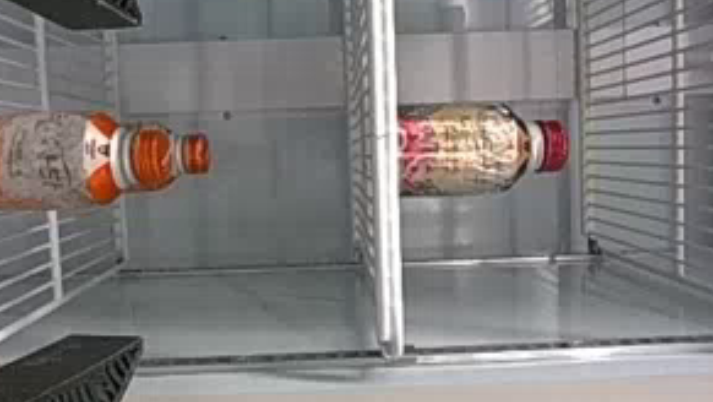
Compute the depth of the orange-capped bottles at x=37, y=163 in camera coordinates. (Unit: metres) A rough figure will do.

about 0.33 m

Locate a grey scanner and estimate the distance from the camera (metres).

no grey scanner in this image

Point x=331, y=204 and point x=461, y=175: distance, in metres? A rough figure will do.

about 0.31 m

